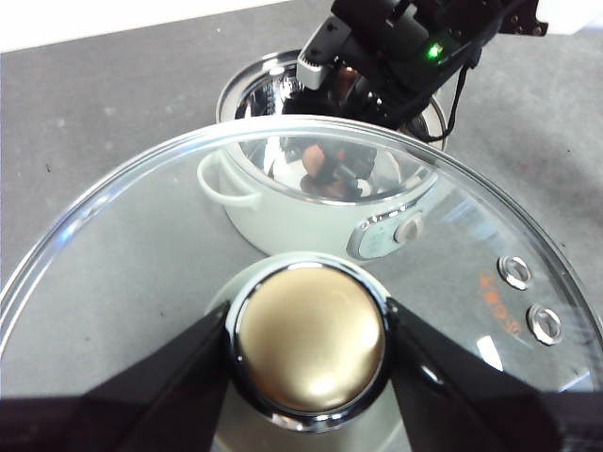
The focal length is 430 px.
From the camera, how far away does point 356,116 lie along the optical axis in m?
0.401

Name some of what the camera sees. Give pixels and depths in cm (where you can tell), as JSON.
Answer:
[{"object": "clear glass lid", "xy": [142, 245]}, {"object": "knob", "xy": [310, 333], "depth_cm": 10.4}, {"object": "pot", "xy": [284, 212], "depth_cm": 39.6}]

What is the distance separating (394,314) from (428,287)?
0.388 metres

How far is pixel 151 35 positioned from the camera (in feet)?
2.386

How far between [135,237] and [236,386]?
428 mm

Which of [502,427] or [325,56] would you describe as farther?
[325,56]

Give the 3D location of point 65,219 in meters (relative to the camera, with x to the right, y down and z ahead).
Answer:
(-0.094, -0.003, 0.167)

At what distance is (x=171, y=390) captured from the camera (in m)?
0.083

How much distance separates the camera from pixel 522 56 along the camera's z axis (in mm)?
775

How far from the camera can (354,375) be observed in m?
0.101

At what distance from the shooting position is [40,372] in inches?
15.76

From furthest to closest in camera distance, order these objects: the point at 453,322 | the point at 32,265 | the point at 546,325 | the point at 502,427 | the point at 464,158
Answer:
the point at 464,158 → the point at 453,322 → the point at 546,325 → the point at 32,265 → the point at 502,427

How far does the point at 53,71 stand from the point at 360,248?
1.838 feet

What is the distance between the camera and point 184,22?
29.84 inches

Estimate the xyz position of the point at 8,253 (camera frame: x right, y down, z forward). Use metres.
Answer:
(-0.327, 0.030, 0.468)

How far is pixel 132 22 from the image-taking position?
72.7cm

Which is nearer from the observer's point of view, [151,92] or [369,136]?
[369,136]

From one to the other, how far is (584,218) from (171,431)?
0.616m
